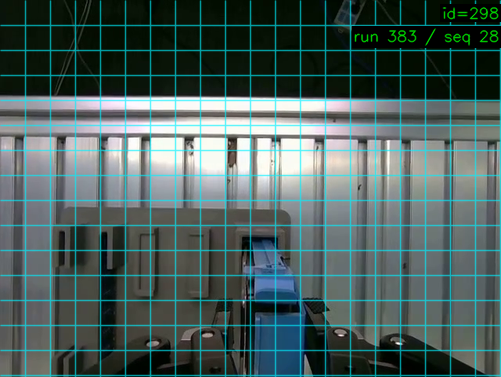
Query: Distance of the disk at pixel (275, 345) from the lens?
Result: Around 123 millimetres.
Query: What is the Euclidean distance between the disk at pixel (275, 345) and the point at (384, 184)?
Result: Around 208 millimetres.
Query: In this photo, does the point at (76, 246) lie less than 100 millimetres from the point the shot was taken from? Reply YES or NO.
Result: NO.
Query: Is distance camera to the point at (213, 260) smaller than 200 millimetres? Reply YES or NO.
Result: NO.
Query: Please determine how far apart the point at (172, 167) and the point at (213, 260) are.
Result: Around 92 millimetres.
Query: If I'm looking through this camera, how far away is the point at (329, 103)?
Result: Around 282 millimetres.
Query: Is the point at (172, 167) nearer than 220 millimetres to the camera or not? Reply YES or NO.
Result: NO.
